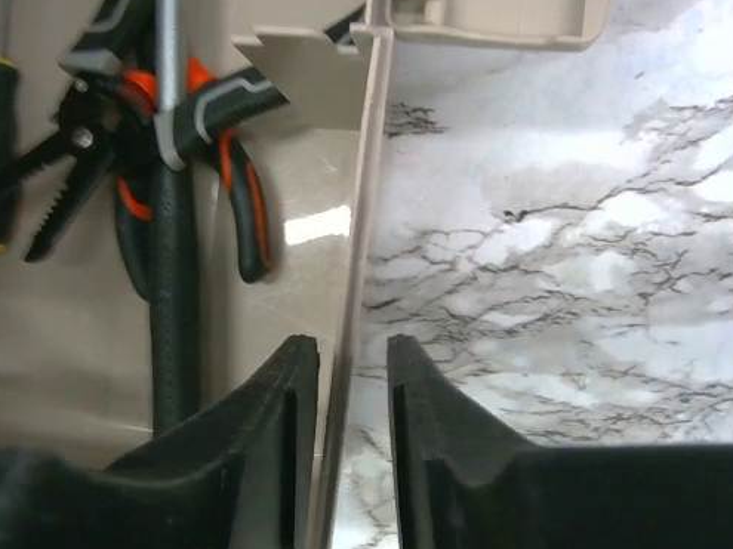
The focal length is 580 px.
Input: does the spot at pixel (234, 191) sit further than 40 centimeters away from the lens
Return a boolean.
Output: False
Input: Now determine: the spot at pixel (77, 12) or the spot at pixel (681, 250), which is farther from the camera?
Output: The spot at pixel (77, 12).
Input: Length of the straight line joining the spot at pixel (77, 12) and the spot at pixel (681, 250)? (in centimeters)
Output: 28.2 centimeters.
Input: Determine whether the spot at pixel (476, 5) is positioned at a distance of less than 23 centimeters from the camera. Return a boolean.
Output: True
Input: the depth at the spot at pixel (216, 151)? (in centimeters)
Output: 23.4 centimeters.
